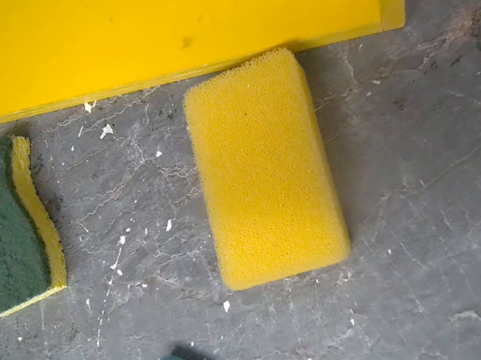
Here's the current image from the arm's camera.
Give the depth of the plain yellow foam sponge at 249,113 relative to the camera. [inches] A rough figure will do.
roughly 9 inches

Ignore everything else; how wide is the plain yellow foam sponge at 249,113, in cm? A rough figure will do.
roughly 7 centimeters

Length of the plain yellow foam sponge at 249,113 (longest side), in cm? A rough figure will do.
roughly 11 centimeters

